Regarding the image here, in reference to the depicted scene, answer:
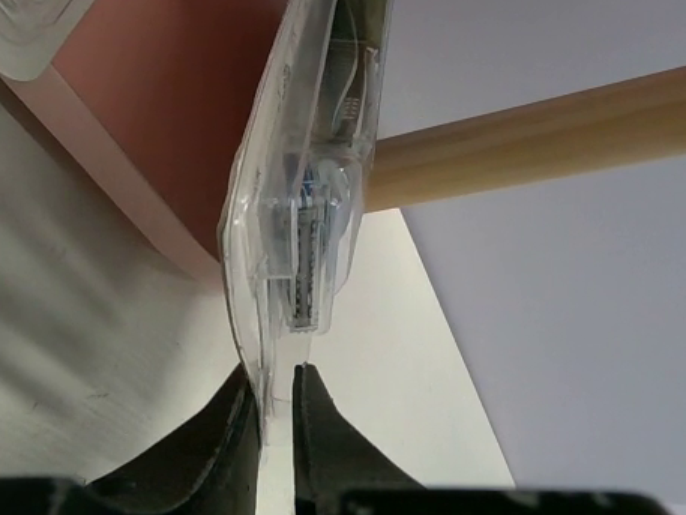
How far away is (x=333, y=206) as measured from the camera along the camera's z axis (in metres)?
0.14

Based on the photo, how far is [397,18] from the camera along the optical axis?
1.217 feet

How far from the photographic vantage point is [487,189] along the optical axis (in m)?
0.24

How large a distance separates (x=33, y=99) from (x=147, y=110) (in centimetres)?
3.0

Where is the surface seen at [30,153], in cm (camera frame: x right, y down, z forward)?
(-8.4, -2.8, 15.5)

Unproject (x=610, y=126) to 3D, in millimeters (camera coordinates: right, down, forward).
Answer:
(93, -45, 216)

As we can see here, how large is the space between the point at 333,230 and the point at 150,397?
0.09 meters

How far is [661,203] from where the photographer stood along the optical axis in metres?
0.43

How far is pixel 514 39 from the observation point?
0.37 metres

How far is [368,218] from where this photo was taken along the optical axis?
1.322 feet

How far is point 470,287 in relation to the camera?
0.54m

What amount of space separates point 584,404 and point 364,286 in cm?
40.0

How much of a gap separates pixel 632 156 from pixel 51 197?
0.640 feet

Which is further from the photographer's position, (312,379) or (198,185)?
(198,185)

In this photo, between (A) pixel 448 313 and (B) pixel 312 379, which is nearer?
(B) pixel 312 379

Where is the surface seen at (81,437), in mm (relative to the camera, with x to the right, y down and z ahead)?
(-73, 50, 155)

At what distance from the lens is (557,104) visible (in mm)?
227

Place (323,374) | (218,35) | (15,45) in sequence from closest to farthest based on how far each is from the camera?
1. (15,45)
2. (218,35)
3. (323,374)

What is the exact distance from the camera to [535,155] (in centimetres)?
22.9

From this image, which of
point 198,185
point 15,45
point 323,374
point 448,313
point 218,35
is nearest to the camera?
point 15,45

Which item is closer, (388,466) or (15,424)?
(388,466)

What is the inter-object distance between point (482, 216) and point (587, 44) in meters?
0.15

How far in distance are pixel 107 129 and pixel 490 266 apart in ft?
1.36
